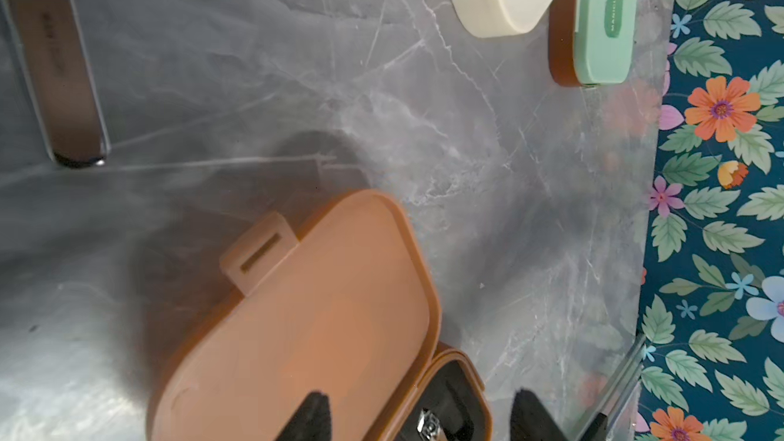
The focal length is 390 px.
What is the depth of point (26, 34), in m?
0.091
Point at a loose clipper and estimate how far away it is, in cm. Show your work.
Pixel: (44, 22)
Edge pixels: (10, 31), (77, 11)
Size in the image = √((77 - 10)² + (31 - 11)²) = 70 px
True size ≈ 1.5 cm
Depth = focal length × true size / size in the image = 390 × 1.5 / 70 = 8.4 cm
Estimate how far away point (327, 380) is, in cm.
15.6
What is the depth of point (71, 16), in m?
0.093
